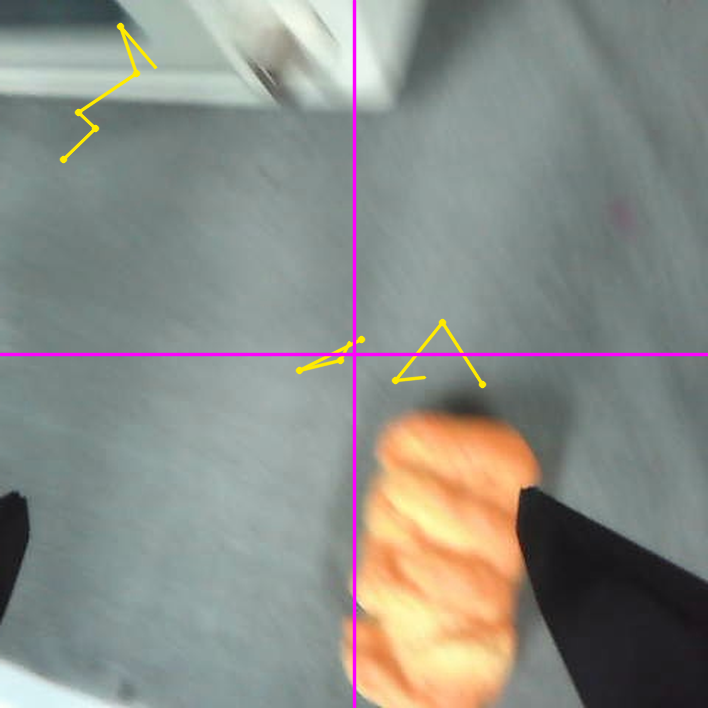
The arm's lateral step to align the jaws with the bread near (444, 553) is 5.9 centimetres right.
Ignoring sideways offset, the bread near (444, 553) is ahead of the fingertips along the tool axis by 8.6 centimetres.
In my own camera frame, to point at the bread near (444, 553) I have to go down.
